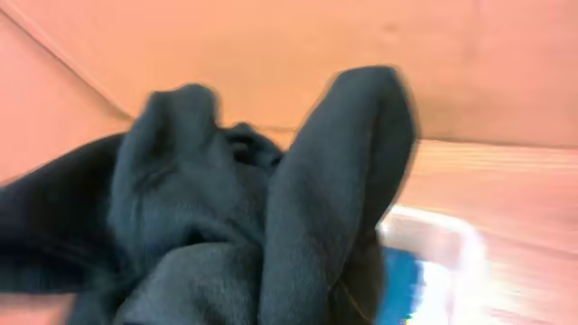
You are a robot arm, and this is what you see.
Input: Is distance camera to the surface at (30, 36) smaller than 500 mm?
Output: no
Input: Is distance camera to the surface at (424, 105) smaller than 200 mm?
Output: no
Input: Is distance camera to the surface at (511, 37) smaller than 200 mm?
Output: no
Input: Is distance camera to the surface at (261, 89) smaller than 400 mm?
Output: no
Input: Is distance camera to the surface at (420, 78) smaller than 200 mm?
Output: no
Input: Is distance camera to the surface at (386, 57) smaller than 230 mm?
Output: no
